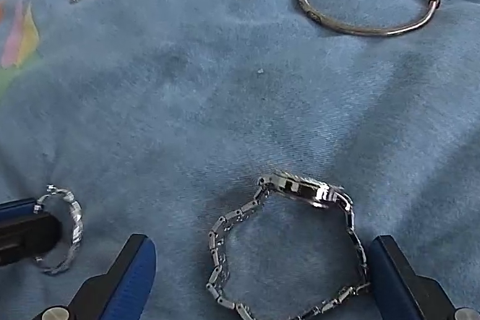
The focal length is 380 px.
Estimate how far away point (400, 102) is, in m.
0.13
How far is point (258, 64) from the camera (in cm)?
15.6
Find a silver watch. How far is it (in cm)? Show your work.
Position in the image: (322, 195)
Opposite edges: (210, 276), (353, 223)
Size in the image = sqrt((353 - 210)^2 + (276 - 223)^2) = 153 px
Real size ≈ 4.7 cm
Depth = focal length * real size / size in the image = 380 * 4.7 / 153 = 11.7 cm
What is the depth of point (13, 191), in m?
0.15
